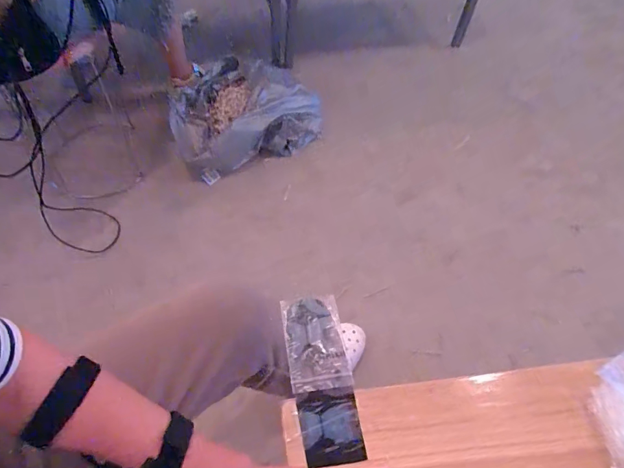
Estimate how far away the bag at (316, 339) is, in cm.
44.4
